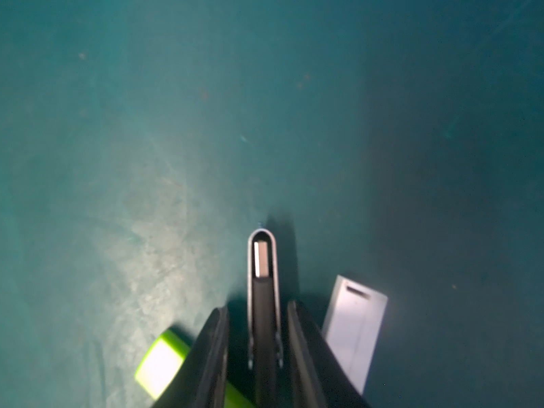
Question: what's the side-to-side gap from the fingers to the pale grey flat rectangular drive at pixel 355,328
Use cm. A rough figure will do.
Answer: 4 cm to the right or so.

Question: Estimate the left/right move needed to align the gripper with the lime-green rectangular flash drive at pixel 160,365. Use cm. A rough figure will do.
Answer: Probably 4 cm to the left.

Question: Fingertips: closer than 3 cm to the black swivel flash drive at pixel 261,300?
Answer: Yes

